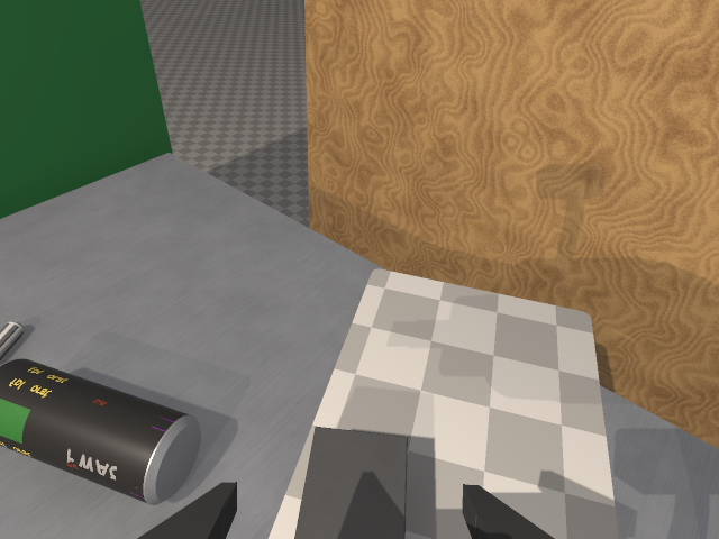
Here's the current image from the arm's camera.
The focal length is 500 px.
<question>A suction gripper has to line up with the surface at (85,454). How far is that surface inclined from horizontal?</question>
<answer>52 deg</answer>
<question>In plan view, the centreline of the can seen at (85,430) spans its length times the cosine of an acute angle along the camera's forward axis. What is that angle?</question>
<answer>74 deg</answer>
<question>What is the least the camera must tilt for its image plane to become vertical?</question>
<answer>40 deg</answer>
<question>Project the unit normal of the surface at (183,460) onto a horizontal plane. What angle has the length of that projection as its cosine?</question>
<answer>0 deg</answer>
